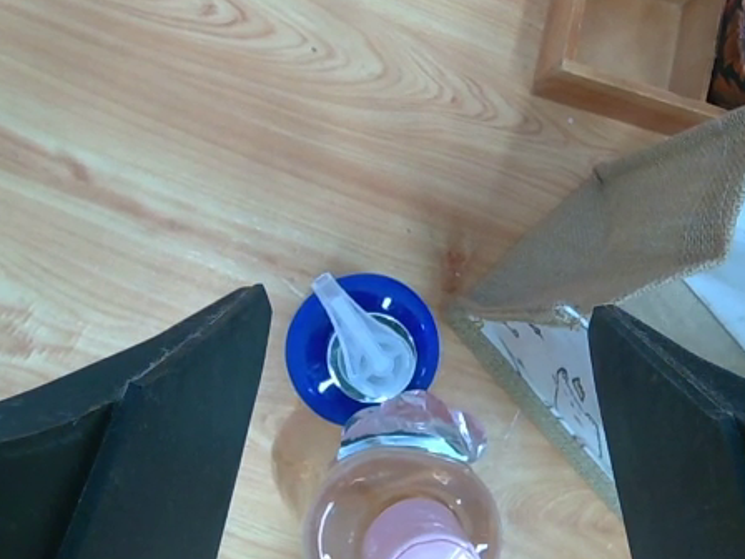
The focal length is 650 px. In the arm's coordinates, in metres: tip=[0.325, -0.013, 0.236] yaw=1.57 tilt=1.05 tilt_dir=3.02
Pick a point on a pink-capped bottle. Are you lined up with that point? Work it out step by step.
Pink-capped bottle: pixel (406, 549)
Spot straight below the gripper: (383, 320)
Offset right in the image ~ 0.001 m
Offset up in the image ~ -0.058 m
Image right, in the arm's axes = (cos(yaw), sin(yaw)) = (cos(1.57), sin(1.57)) = (0.001, 1.000)
Image up, in the arm's axes = (-sin(yaw), cos(yaw)) = (-1.000, 0.001)
Move = offset right * image right + offset up * image up = 0.001 * (0.001, 1.000) + (-0.058) * (-1.000, 0.001) = (0.058, 0.001) m
Goal = tip + move = (0.325, -0.013) + (0.058, 0.001) = (0.383, -0.012) m
Distance to move = sqrt(0.058**2 + 0.001**2) = 0.058 m
Lined up (within 0.02 m)? 0.058 >= 0.02, so no
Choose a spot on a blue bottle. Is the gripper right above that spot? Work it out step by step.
Blue bottle: pixel (363, 350)
Spot straight below the gripper: (383, 320)
Offset right in the image ~ -0.010 m
Offset up in the image ~ -0.010 m
Image right, in the arm's axes = (cos(yaw), sin(yaw)) = (cos(1.57), sin(1.57)) = (0.001, 1.000)
Image up, in the arm's axes = (-sin(yaw), cos(yaw)) = (-1.000, 0.001)
Move = offset right * image right + offset up * image up = -0.010 * (0.001, 1.000) + (-0.010) * (-1.000, 0.001) = (0.010, -0.010) m
Goal = tip + move = (0.325, -0.013) + (0.010, -0.010) = (0.335, -0.023) m
Distance to move = sqrt(0.010**2 + (-0.010)**2) = 0.014 m
Lined up (within 0.02 m)? 0.014 < 0.02, so yes
